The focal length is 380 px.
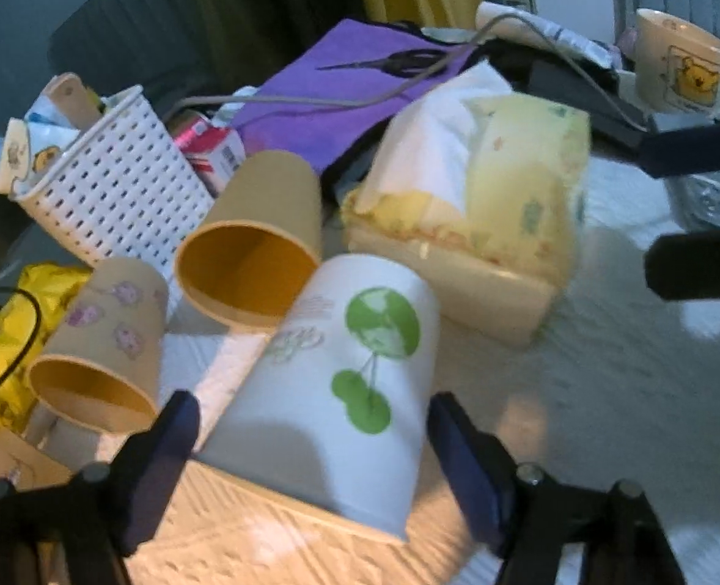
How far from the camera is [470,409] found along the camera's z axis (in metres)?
0.140

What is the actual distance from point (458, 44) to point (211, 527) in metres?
0.383

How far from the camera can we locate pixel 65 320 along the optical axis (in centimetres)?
13.8

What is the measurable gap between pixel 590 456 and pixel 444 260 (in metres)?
0.097

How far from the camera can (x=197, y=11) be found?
52.9 centimetres

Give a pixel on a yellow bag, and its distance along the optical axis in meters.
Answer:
[2,348], 0.145 meters

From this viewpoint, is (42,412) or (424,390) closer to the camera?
(424,390)

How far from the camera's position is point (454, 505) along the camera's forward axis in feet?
0.392

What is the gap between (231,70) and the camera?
662mm

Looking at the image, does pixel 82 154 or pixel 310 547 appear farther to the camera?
pixel 82 154

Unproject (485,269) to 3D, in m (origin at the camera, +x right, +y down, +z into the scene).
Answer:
(0.044, -0.008, 0.125)

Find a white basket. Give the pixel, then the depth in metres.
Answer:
(112, 201), 0.181 metres

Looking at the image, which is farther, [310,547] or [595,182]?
[595,182]

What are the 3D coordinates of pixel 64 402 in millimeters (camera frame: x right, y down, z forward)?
(-159, 60, 151)

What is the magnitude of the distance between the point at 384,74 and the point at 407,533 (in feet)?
0.985

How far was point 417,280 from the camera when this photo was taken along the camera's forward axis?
0.429 ft

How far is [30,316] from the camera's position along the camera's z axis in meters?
0.157

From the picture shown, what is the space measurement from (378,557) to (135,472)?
0.311 ft

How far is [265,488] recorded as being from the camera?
7.4 cm
